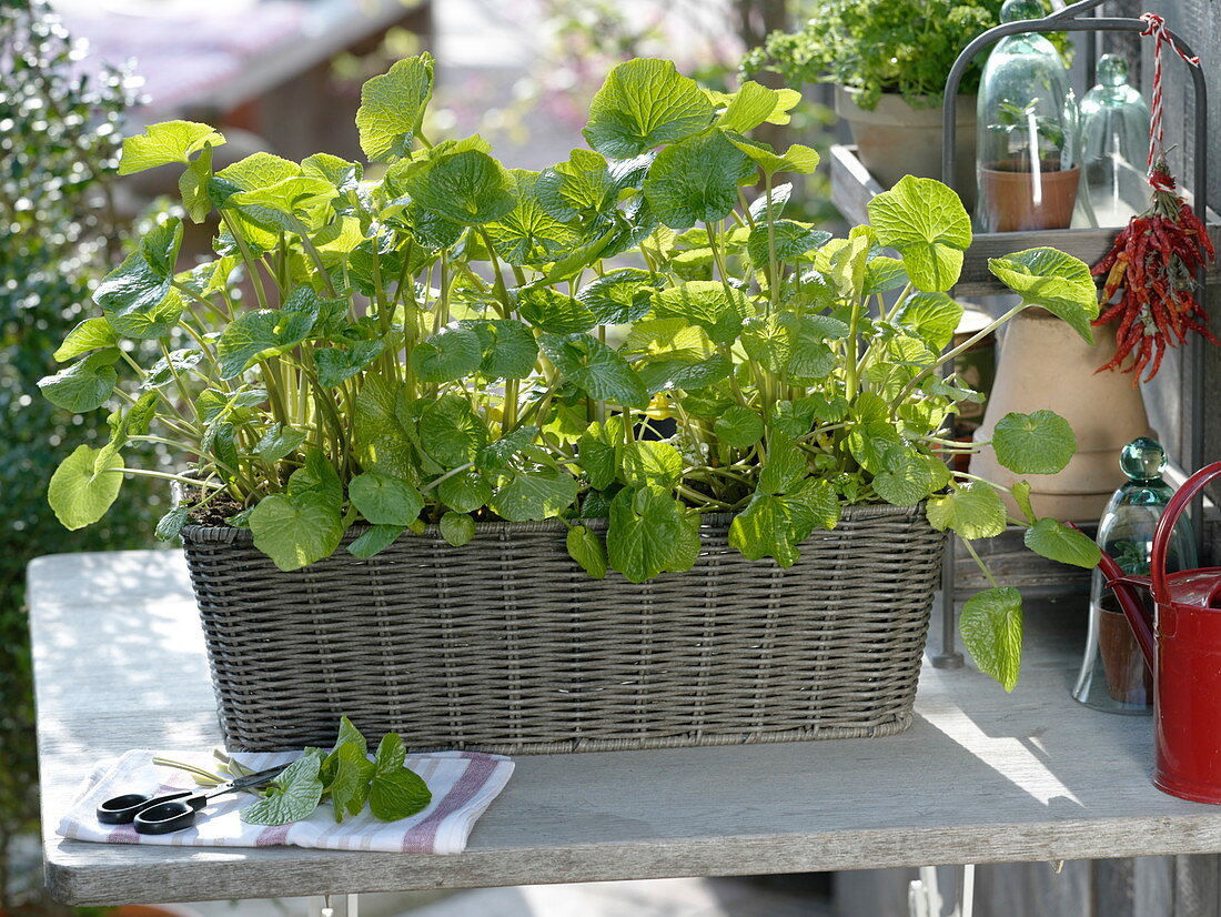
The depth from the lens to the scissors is one hundred sixty-five centimetres.
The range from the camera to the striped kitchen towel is one hundred sixty-two centimetres.
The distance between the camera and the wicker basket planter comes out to one hundred seventy-three centimetres.
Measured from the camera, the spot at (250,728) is one hundred seventy-four centimetres away.
